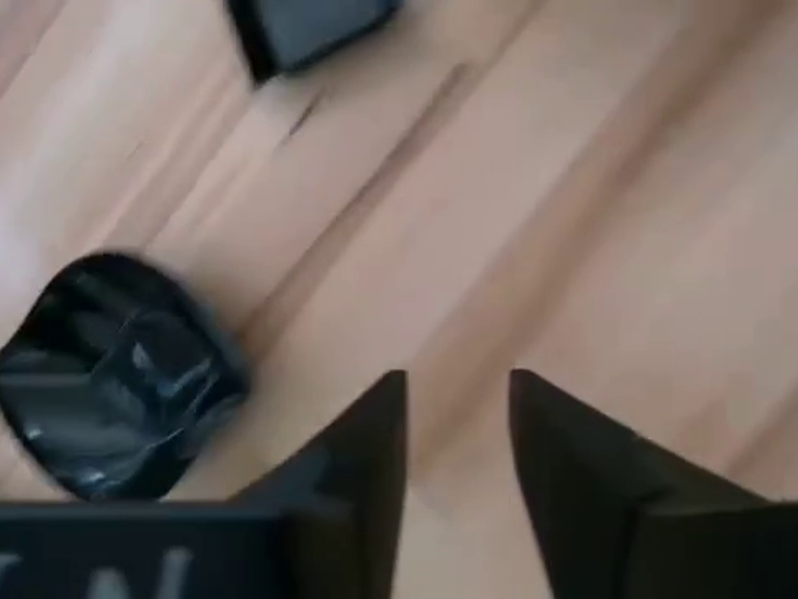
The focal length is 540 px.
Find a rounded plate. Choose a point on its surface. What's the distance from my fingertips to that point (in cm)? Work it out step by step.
Where the fingertips would meet: pixel (463, 399), depth ~ 11.0 cm
Rounded plate: pixel (118, 375), depth ~ 19.2 cm
Ahead = object depth - fingertip depth = 19.2 - 11.0 = 8.2 cm
Right of the fingertips ~ -11.5 cm
Down from the fingertips ~ 0.6 cm
Total distance = sqrt(ahead**2 + right**2 + down**2) = sqrt(8.2**2 + (-11.5)**2 + 0.6**2) = 14.1 cm
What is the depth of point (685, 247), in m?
0.164
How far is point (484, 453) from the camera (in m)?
0.173
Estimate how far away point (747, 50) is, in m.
0.165
